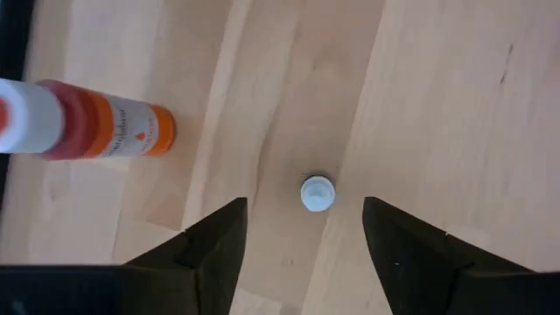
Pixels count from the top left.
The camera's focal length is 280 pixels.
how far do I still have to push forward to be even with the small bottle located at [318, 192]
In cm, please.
4.4cm or so.
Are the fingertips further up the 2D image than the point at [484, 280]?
Yes.
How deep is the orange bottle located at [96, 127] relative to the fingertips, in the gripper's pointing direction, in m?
Around 0.035m to go.
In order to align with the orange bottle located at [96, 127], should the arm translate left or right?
Left, I think.
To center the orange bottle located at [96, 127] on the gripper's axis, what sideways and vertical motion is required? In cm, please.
You'd move 10.0cm left and 2.4cm up.
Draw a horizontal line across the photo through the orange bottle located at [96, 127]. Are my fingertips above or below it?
The fingertips appear below the orange bottle located at [96, 127] in the photo.
